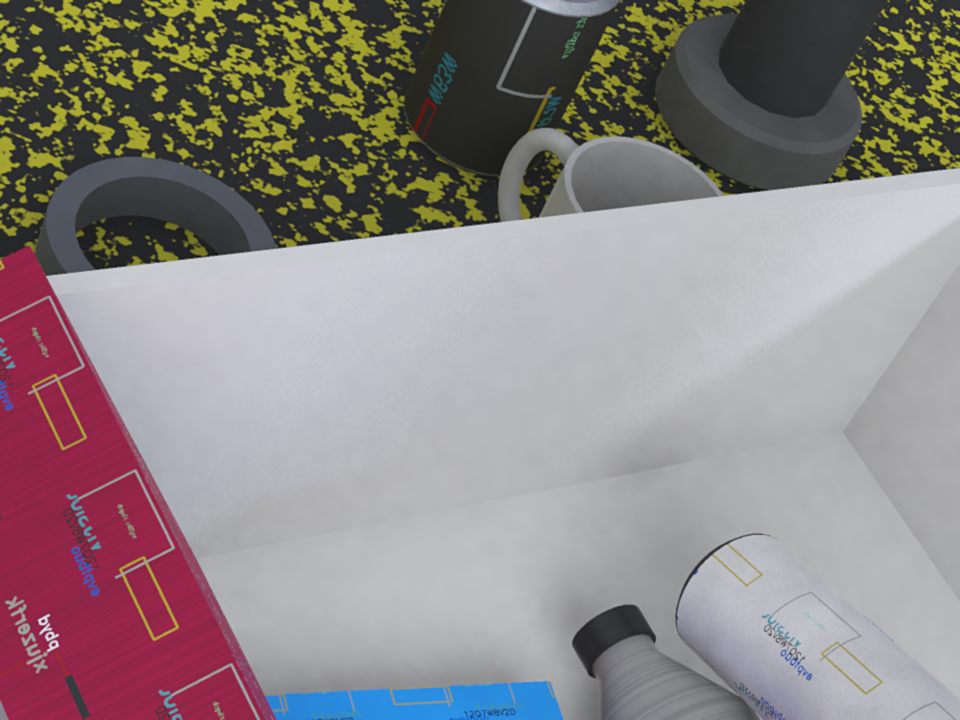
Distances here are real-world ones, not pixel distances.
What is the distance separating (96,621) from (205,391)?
0.728 feet

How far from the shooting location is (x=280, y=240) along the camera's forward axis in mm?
1031

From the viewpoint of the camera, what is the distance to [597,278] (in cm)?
86.6

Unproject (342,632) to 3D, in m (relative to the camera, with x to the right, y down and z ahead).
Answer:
(-0.053, 0.105, 0.890)

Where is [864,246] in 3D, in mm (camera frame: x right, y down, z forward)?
(157, -46, 942)

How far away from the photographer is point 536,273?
33.22 inches

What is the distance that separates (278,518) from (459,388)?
0.09 metres

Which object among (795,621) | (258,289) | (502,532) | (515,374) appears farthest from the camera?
(502,532)

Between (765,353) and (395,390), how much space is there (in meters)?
0.19

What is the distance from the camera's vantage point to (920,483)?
1.03 meters

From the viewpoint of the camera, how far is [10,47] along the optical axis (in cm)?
105.6

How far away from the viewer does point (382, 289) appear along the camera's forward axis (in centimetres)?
80.6

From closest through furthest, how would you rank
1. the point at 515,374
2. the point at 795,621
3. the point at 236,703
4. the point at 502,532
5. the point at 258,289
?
the point at 236,703 → the point at 258,289 → the point at 795,621 → the point at 515,374 → the point at 502,532

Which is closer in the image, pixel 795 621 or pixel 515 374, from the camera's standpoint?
pixel 795 621

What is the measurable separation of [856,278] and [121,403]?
333 mm

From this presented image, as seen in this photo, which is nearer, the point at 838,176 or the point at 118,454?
the point at 118,454

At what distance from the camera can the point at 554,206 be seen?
977mm

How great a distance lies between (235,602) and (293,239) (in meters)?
0.21

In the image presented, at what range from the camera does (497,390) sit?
896mm

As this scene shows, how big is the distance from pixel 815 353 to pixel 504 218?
0.514 ft

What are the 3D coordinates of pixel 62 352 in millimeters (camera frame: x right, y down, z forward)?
(-115, -2, 634)

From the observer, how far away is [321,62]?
1126 millimetres
